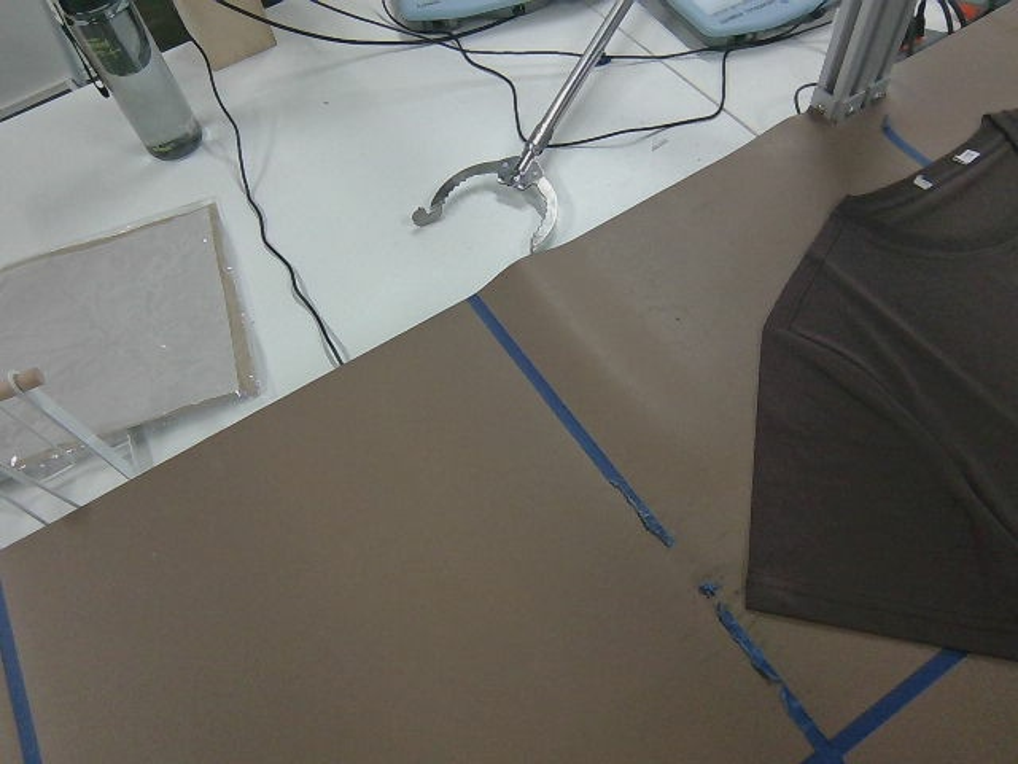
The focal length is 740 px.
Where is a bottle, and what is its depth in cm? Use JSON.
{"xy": [137, 80], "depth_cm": 79.7}
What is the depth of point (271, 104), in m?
0.929
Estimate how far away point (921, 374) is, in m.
0.534
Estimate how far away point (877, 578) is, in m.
0.462
